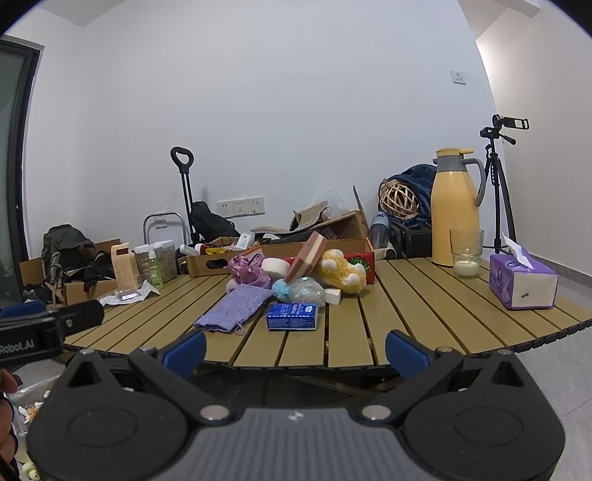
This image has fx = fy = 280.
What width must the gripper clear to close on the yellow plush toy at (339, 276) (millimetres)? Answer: 55 millimeters.
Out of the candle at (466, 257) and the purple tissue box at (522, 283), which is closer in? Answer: The purple tissue box.
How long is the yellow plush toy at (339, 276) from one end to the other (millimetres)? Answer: 101 millimeters.
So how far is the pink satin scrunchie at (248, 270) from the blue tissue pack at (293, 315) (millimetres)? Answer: 149 millimeters.
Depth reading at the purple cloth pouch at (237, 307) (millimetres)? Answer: 453 millimeters.
